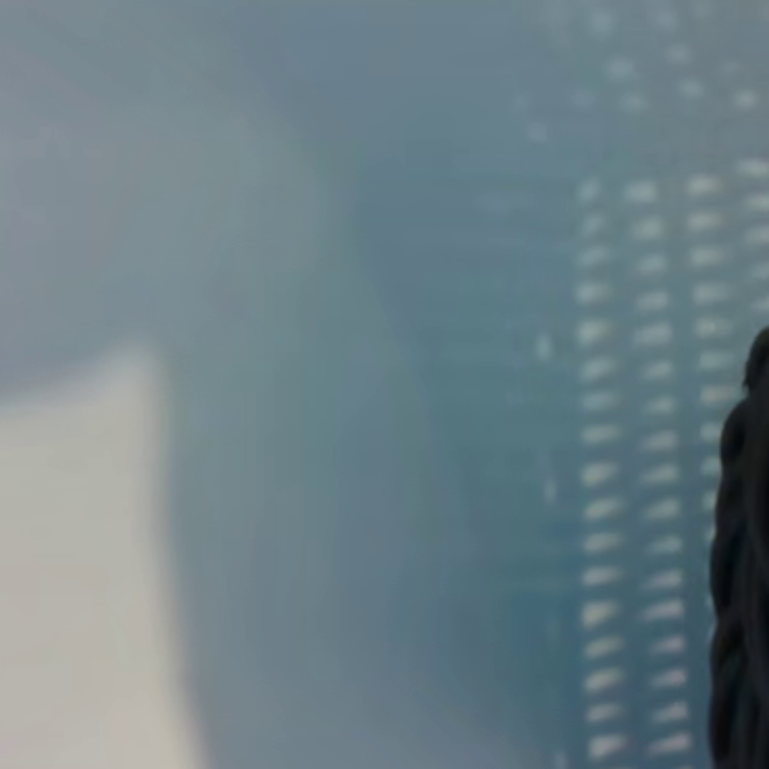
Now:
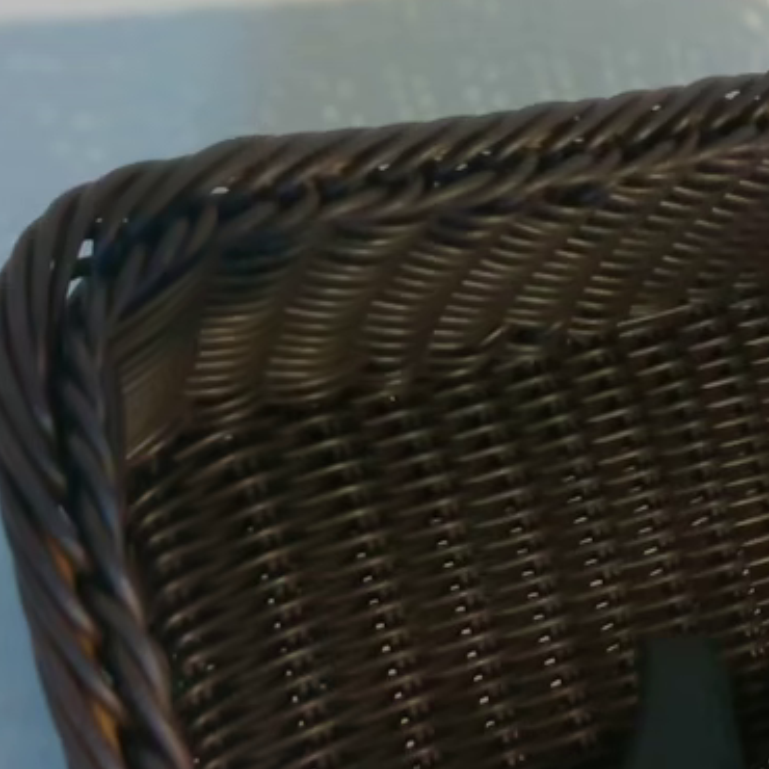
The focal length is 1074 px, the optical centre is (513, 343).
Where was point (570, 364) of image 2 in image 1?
out of view
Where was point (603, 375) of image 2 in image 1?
out of view
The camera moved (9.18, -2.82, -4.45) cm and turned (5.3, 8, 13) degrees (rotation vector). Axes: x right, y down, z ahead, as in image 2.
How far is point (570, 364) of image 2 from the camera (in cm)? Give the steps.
In image 1: out of view, so can't triangulate
Estimated depth ≈ 18.9 cm
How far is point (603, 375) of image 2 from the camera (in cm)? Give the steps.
In image 1: out of view, so can't triangulate
Estimated depth ≈ 19.2 cm
